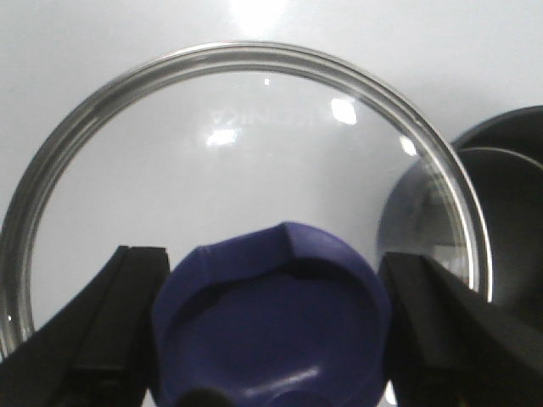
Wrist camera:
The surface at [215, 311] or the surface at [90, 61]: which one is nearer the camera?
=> The surface at [215, 311]
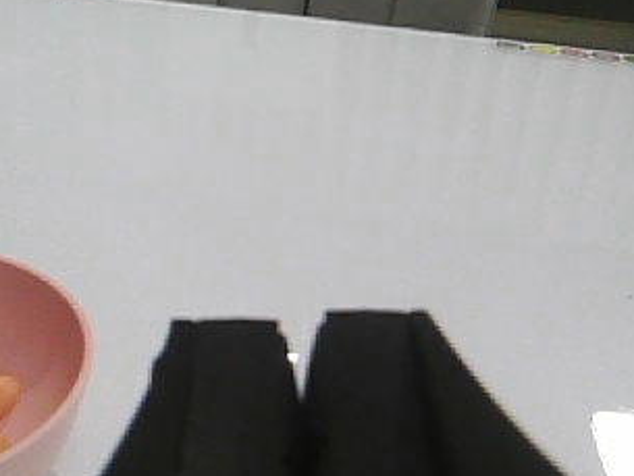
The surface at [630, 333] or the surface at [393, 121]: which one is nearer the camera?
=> The surface at [630, 333]
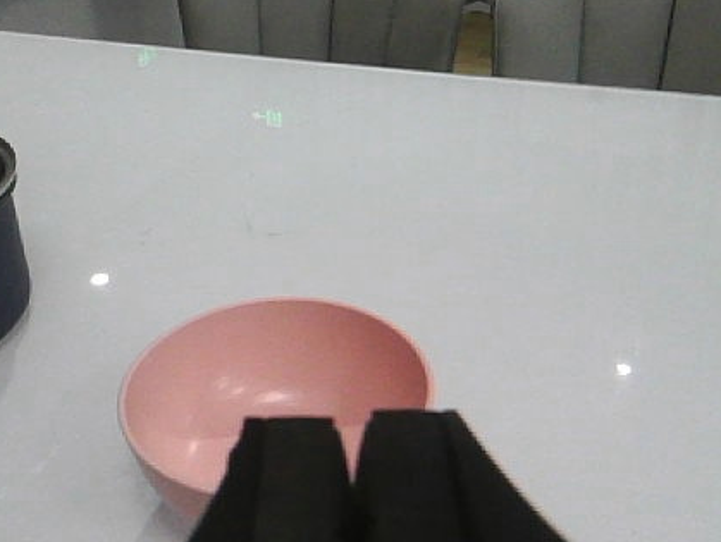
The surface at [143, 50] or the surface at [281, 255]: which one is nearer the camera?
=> The surface at [281, 255]
